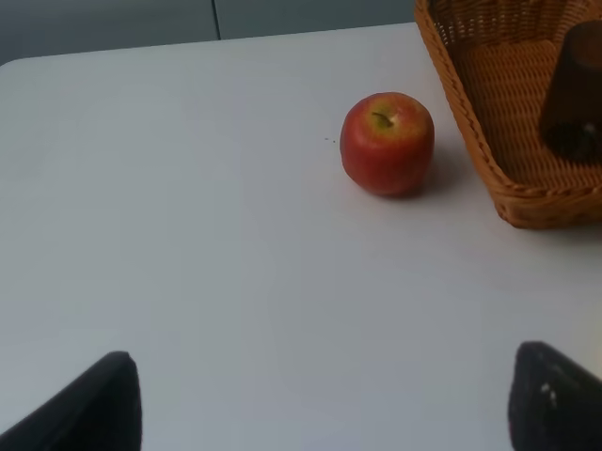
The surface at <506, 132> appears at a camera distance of 53.5 cm.
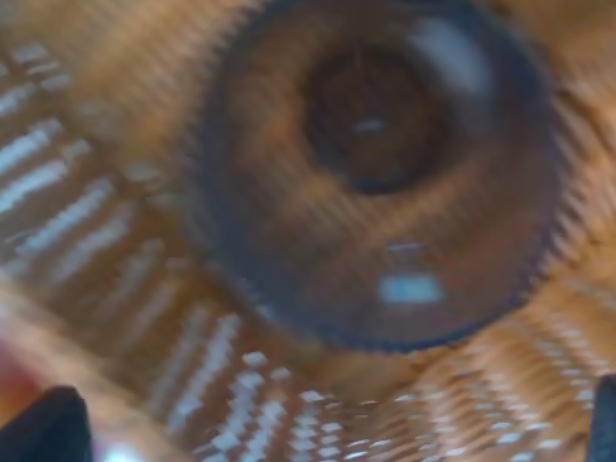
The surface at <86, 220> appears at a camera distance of 24.8 cm.
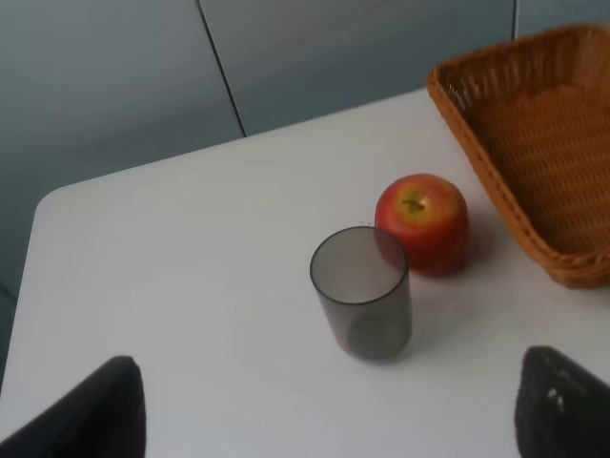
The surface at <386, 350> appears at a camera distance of 44.4 cm.
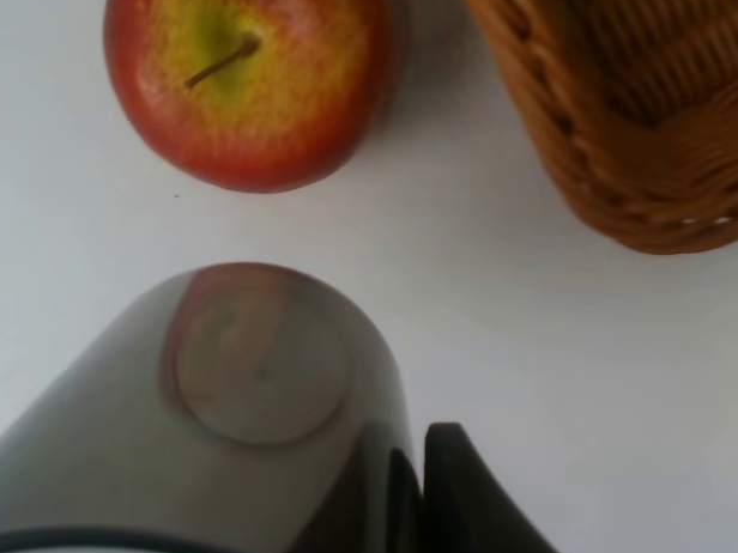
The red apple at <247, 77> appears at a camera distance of 18.6 cm.
